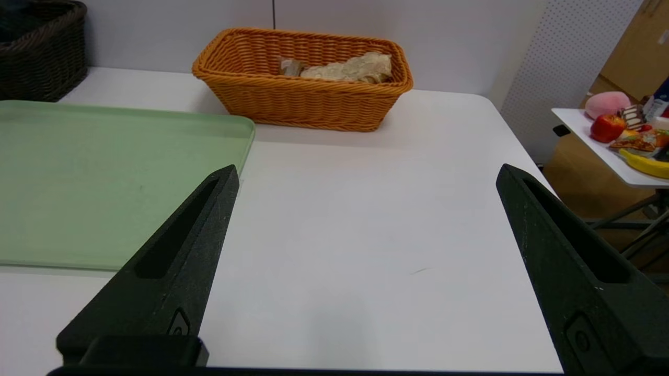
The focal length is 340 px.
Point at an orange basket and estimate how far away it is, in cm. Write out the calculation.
Position in the image: (303, 99)
Opposite edges: (191, 68), (409, 89)
Size in pixels = √((409 − 191)² + (89 − 68)²) = 219 px
True size ≈ 27.7 cm
Distance = focal length × true size / size in pixels = 340 × 27.7 / 219 = 43.0 cm
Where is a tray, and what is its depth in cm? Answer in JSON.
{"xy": [94, 172], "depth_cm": 40.0}
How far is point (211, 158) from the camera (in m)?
0.438
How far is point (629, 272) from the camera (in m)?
0.080
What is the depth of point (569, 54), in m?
1.319
